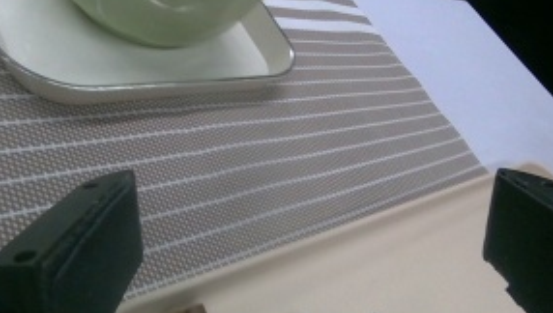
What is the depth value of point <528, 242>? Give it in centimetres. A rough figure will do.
The depth is 8 centimetres.
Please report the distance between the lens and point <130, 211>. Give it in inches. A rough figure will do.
Roughly 3 inches from the viewpoint.
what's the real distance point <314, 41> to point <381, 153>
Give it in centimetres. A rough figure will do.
~10 centimetres
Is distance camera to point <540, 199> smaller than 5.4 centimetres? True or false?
False
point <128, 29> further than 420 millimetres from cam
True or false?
False
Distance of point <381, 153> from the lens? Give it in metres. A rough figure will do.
Estimated at 0.26 metres.
